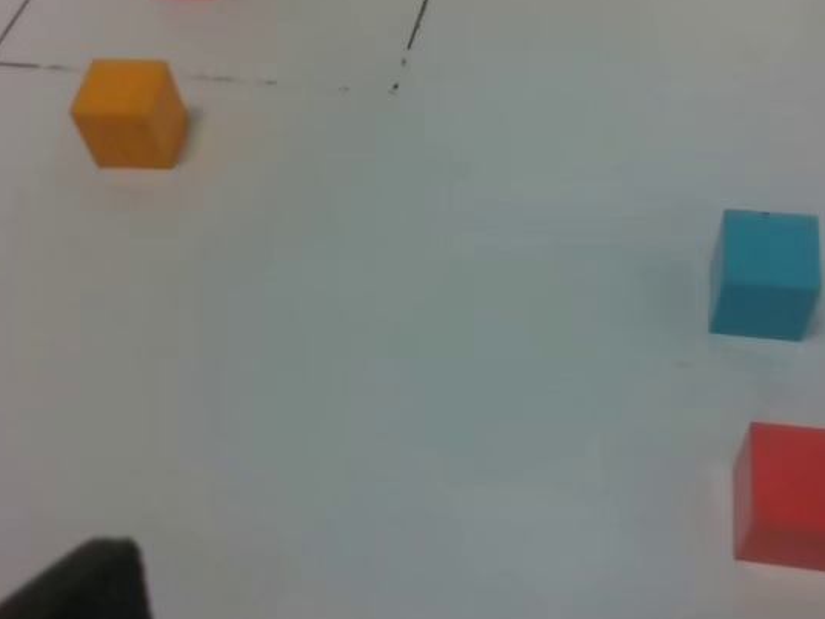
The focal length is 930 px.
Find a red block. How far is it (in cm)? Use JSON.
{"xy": [801, 493], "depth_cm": 33.8}
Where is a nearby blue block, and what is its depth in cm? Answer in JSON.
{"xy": [767, 273], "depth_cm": 39.6}
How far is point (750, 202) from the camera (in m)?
0.467
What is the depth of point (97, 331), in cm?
43.1
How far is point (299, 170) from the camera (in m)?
0.488
